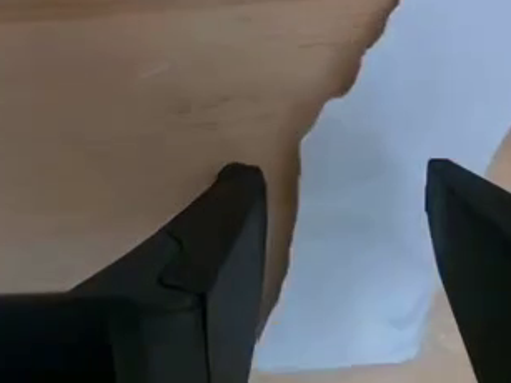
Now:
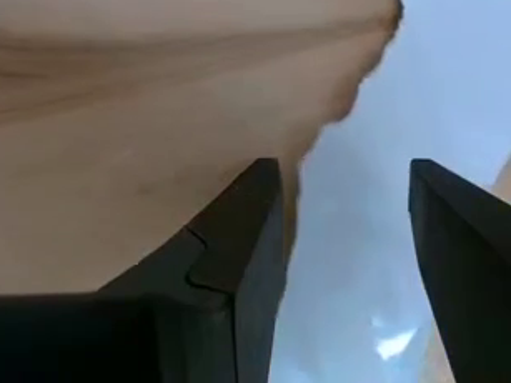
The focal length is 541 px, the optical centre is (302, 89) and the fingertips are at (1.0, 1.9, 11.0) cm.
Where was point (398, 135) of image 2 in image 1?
[401, 113]
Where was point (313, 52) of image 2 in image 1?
[324, 0]
